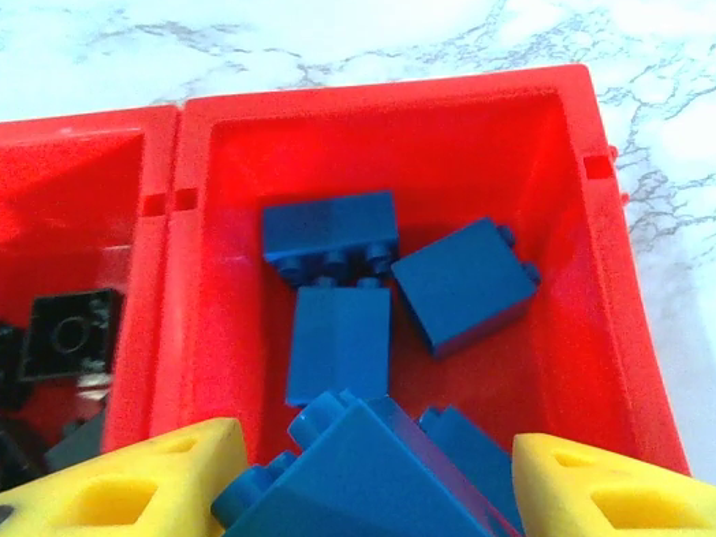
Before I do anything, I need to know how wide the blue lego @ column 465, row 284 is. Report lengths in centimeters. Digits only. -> 3.9
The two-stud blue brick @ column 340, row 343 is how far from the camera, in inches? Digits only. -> 6.8
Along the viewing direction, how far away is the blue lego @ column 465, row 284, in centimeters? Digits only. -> 17.8
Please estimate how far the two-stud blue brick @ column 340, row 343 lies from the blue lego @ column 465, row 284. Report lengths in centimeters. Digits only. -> 4.5
